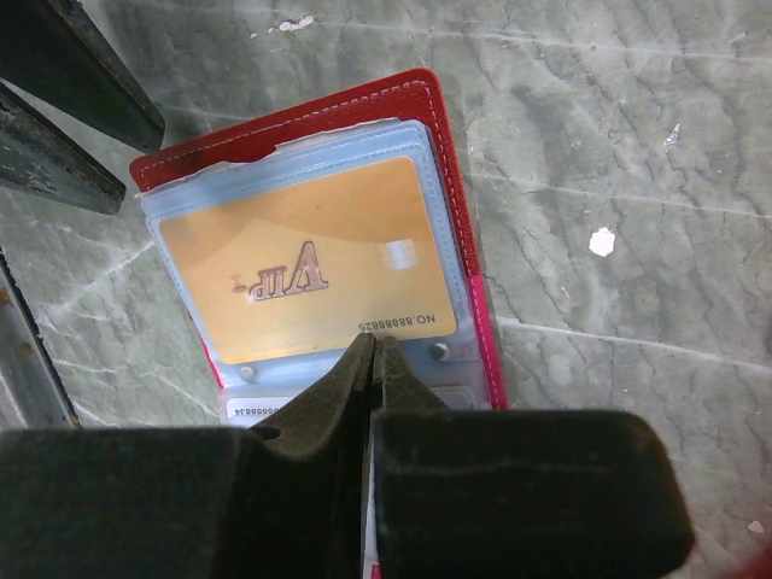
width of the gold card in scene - 5.2 centimetres
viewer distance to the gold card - 14.3 centimetres
